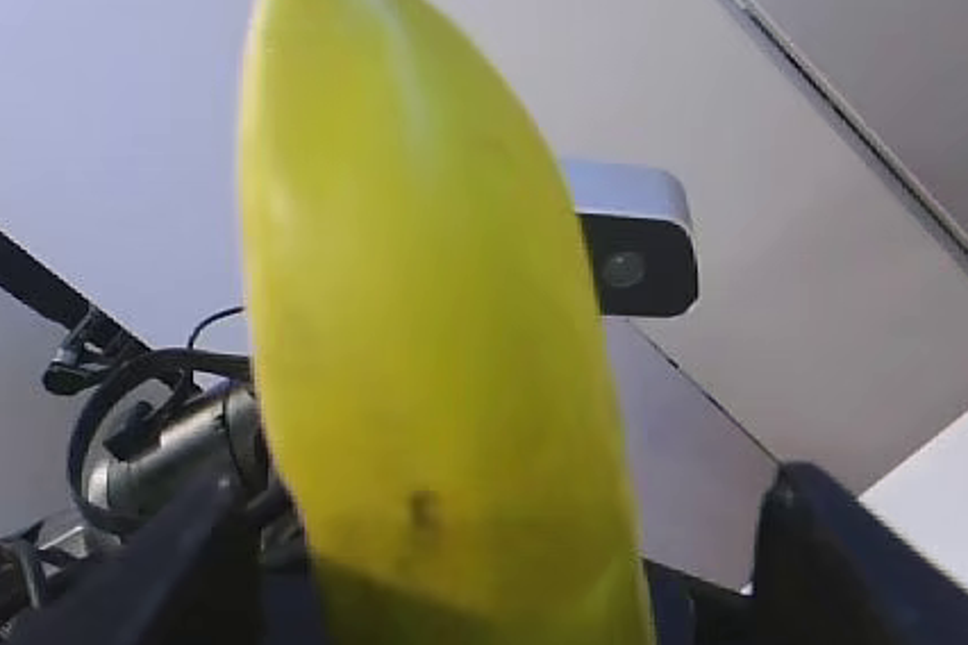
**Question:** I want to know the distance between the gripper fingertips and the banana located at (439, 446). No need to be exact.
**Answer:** about 0.02 m

